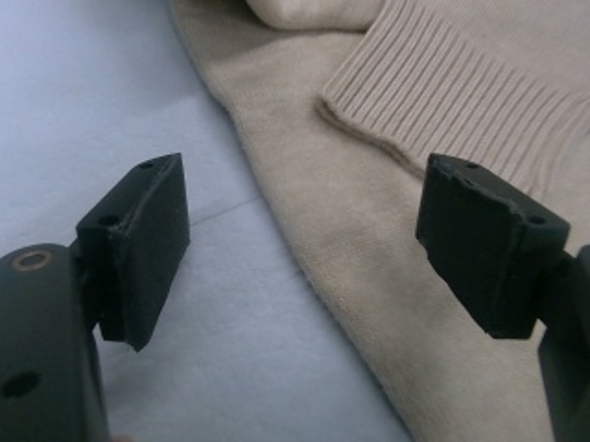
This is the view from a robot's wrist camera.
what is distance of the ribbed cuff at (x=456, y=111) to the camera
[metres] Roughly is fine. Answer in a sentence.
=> The estimated depth of the ribbed cuff at (x=456, y=111) from the camera is 0.13 m.
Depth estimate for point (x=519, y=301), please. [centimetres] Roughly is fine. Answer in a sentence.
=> Point (x=519, y=301) sits 8 cm from the camera.
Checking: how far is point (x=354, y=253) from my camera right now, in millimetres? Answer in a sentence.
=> From the viewpoint of this photo, point (x=354, y=253) is 110 mm away.
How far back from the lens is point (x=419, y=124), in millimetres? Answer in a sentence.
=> Point (x=419, y=124) sits 126 mm from the camera.
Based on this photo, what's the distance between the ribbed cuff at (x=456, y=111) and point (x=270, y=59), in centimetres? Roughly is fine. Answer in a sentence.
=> The direct distance between the ribbed cuff at (x=456, y=111) and point (x=270, y=59) works out to 6 cm.
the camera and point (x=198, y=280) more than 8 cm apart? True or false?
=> true
